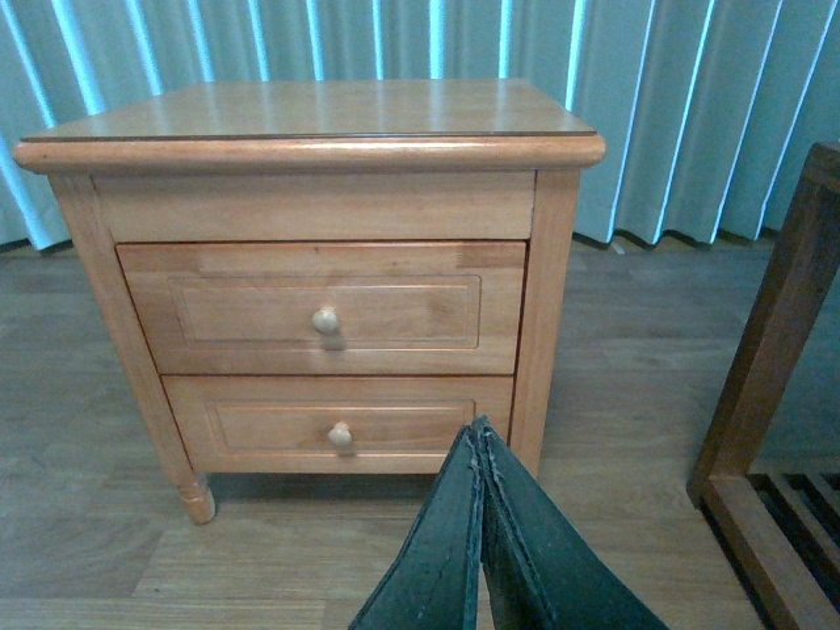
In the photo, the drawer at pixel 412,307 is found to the left of the gripper.
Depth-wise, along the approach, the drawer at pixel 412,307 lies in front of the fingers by thirty-six centimetres.
